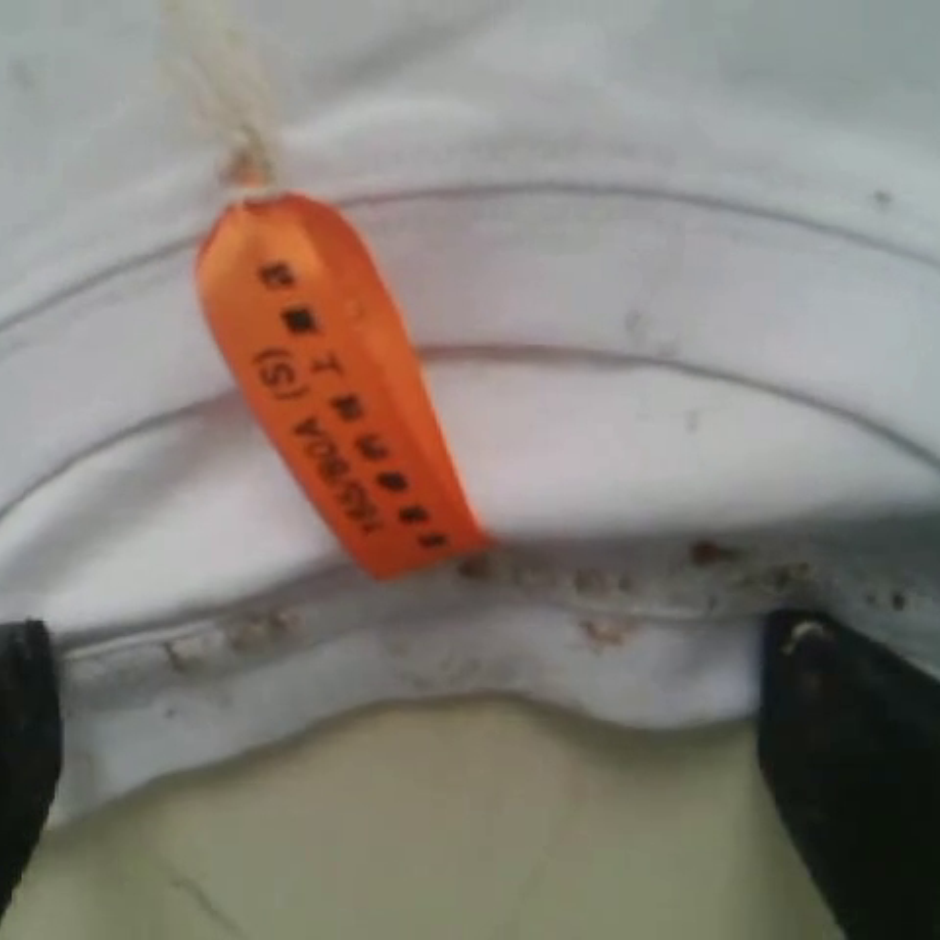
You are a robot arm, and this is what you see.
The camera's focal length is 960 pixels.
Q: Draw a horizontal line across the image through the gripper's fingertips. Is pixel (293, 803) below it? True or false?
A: true
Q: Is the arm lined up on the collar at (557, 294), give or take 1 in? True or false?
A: false
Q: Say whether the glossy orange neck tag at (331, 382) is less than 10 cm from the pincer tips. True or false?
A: true
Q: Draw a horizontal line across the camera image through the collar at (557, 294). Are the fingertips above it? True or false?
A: false
